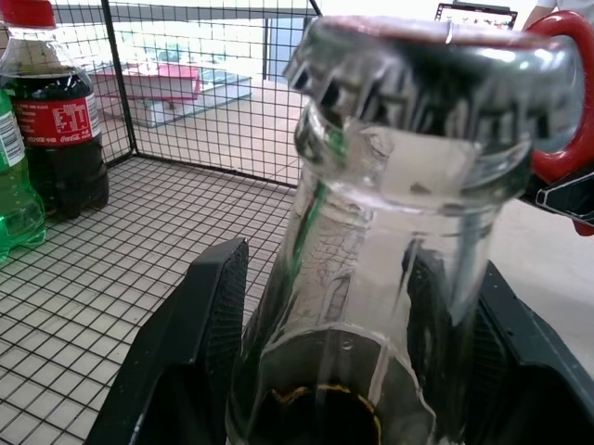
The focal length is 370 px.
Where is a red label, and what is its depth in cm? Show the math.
Position in the image: (57, 122)
Edge pixels: (55, 101), (57, 145)
Size in the image = sqrt((57 - 55)**2 + (145 - 101)**2) = 44 px
True size ~ 3.1 cm
Depth = focal length * true size / size in the image = 370 * 3.1 / 44 = 26.1 cm
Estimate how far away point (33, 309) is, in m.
0.224
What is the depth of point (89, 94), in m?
0.277
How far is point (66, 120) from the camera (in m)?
0.265
